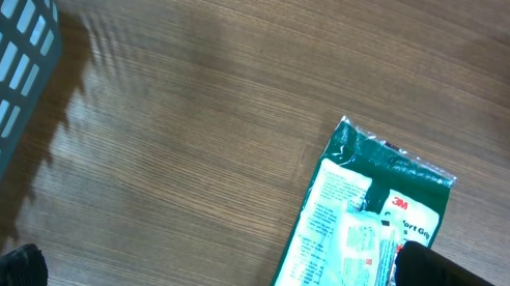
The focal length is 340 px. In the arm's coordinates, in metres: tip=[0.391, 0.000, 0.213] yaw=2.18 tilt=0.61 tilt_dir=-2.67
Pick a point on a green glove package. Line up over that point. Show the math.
Green glove package: pixel (373, 206)
Spot straight below the gripper: (197, 214)
Offset right in the picture: about 0.165 m
Offset up in the picture: about 0.008 m
Picture right, in the arm's axes = (cos(yaw), sin(yaw)) = (cos(2.18), sin(2.18)) = (-0.572, 0.820)
Picture up, in the arm's axes = (-sin(yaw), cos(yaw)) = (-0.820, -0.572)
Move = offset right * picture right + offset up * picture up = 0.165 * (-0.572, 0.820) + 0.008 * (-0.820, -0.572) = (-0.101, 0.131) m
Goal = tip + move = (0.391, 0.000) + (-0.101, 0.131) = (0.290, 0.131) m
Distance to move = sqrt((-0.101)^2 + 0.131^2) = 0.165 m
Already lined up (within 0.02 m)? 0.165 >= 0.02, so no
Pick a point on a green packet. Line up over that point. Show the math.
Green packet: pixel (378, 180)
Spot straight below the gripper: (197, 214)
Offset right in the picture: about 0.174 m
Offset up in the picture: about 0.032 m
Picture right, in the arm's axes = (cos(yaw), sin(yaw)) = (cos(2.18), sin(2.18)) = (-0.572, 0.820)
Picture up, in the arm's axes = (-sin(yaw), cos(yaw)) = (-0.820, -0.572)
Move = offset right * picture right + offset up * picture up = 0.174 * (-0.572, 0.820) + 0.032 * (-0.820, -0.572) = (-0.126, 0.124) m
Goal = tip + move = (0.391, 0.000) + (-0.126, 0.124) = (0.265, 0.124) m
Distance to move = sqrt((-0.126)^2 + 0.124^2) = 0.177 m
Already lined up (within 0.02 m)? 0.177 >= 0.02, so no
